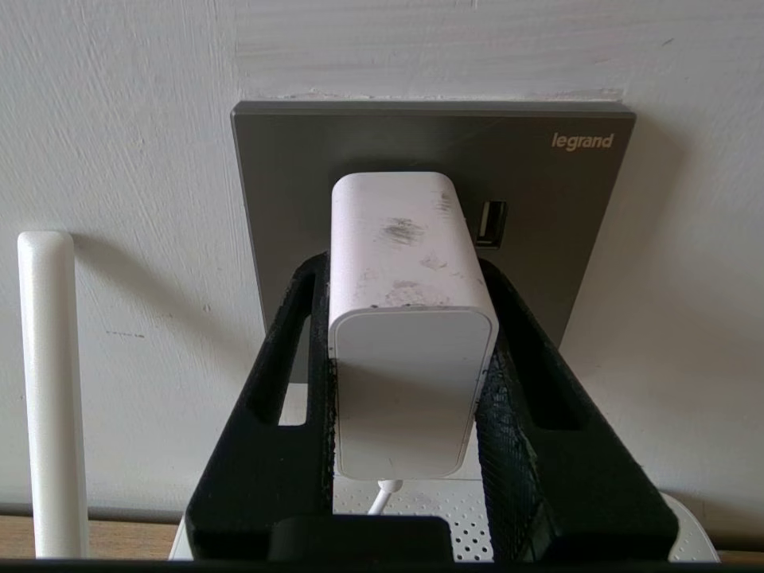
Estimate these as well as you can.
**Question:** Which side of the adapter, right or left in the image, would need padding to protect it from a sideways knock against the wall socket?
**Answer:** right

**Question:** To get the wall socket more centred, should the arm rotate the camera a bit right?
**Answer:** yes

